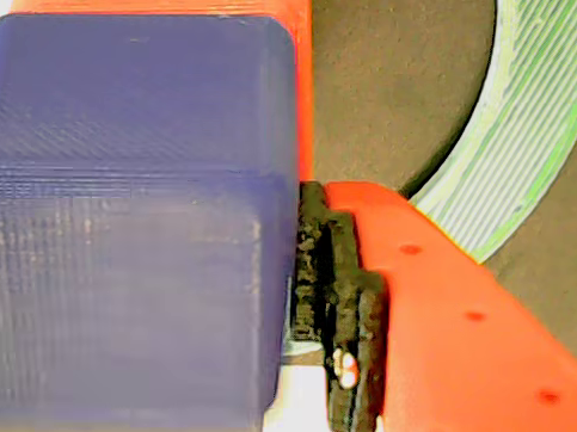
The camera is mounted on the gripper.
Query: Find which of point (443, 73) and point (290, 417) lies farther from the camera.
Result: point (290, 417)
Query: Please report the distance between the lens and point (393, 123). Report lengths in inches. Roughly is fine.
Result: 3
Query: Please tell me the depth of point (533, 80) as seen from the camera. Report lengths in inches. Roughly is fine.
Result: 3
Query: Is the separation between point (356, 22) and the camera under 6 inches?
Result: Yep.
Query: How far does point (546, 92) lie from the point of view of this shot, in inches? Roughly is fine.
Result: 3
